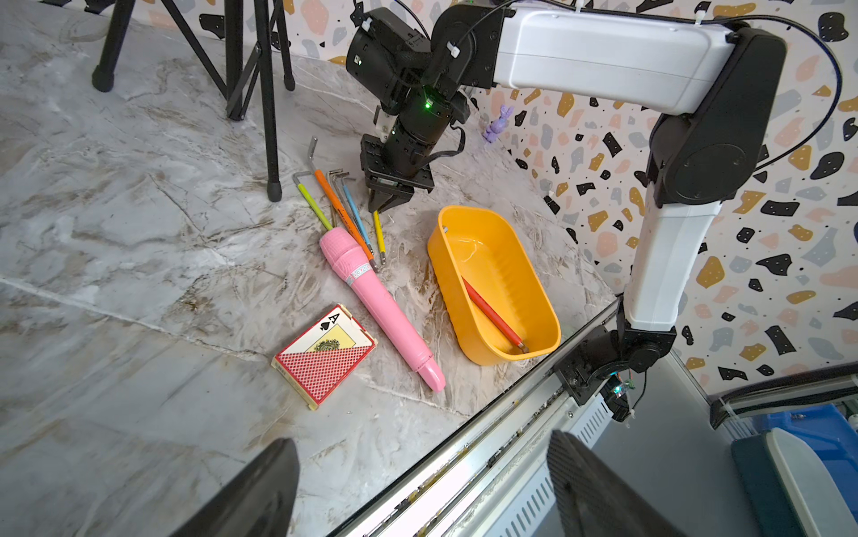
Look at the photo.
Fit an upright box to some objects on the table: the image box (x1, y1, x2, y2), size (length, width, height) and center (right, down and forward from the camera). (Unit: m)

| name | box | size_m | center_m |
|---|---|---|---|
| pink microphone | [320, 227, 446, 392] | [0.222, 0.030, 0.043] | [-0.058, 0.051, 0.371] |

